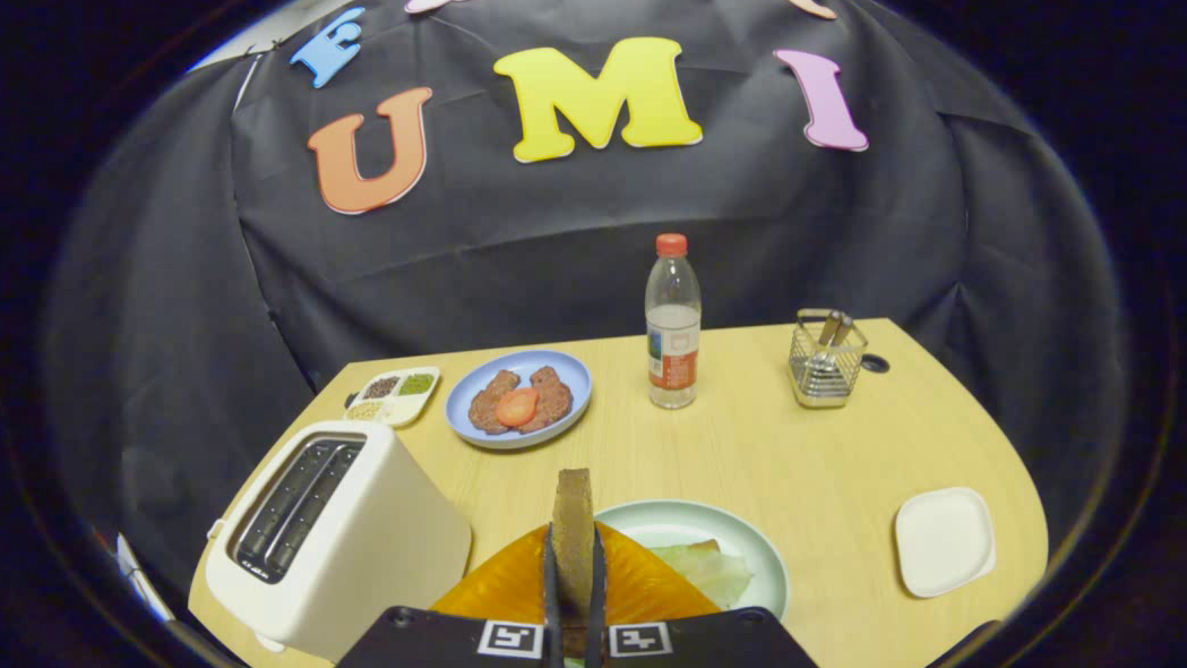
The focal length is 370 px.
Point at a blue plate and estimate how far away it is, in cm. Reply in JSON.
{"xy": [523, 362], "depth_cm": 58.0}
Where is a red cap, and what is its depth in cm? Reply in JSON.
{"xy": [669, 240], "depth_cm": 34.6}
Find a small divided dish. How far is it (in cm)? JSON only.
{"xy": [383, 404], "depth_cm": 52.5}
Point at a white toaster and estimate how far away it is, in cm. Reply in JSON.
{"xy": [342, 540], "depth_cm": 14.2}
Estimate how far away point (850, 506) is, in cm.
26.3
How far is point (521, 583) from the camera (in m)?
0.092
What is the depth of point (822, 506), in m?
0.276
